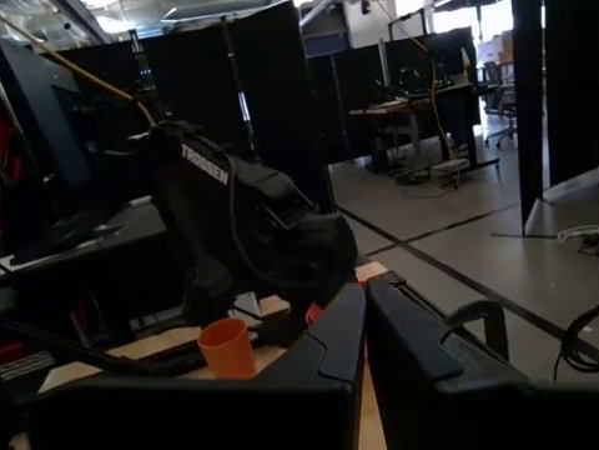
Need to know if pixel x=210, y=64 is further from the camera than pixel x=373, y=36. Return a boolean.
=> False
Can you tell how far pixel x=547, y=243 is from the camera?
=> 269 centimetres.
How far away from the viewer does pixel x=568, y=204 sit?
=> 322 centimetres.
